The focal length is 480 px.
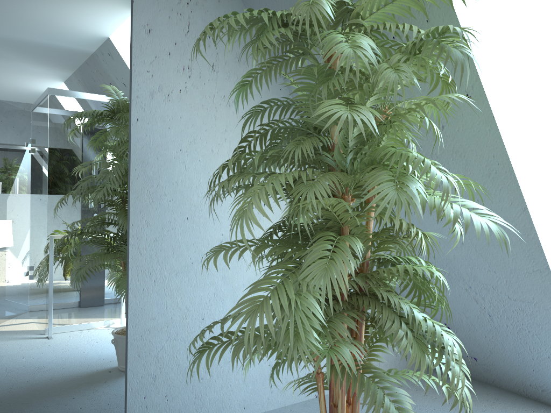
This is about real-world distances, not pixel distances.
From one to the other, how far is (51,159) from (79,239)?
1.19ft

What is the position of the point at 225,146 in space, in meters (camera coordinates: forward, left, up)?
(2.49, 0.26, 0.32)

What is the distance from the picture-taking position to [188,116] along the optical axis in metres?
2.37

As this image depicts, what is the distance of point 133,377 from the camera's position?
223 centimetres

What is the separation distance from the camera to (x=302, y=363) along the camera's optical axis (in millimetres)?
2799

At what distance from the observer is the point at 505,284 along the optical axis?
245 cm

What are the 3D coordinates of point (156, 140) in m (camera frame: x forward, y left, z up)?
(2.28, 0.57, 0.32)

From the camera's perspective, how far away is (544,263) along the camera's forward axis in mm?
2184

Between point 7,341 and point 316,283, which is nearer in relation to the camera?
point 316,283

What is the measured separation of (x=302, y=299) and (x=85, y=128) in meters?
1.41

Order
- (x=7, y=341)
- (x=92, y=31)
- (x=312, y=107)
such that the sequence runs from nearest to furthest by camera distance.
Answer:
1. (x=312, y=107)
2. (x=7, y=341)
3. (x=92, y=31)

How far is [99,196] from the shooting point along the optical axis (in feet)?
7.05

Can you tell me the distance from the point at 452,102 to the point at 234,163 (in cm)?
65

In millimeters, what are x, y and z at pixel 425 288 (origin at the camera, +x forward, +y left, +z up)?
(1543, -485, -265)

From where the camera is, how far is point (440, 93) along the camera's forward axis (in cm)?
162

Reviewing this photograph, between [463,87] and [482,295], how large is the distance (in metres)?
1.26

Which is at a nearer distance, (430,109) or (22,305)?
(430,109)

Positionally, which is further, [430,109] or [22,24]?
[22,24]

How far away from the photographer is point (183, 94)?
2.35 metres

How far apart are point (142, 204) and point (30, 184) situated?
478 millimetres

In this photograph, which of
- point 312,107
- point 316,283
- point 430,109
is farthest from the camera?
point 430,109

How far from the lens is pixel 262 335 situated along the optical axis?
3.72 ft

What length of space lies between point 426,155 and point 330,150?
3.03 ft
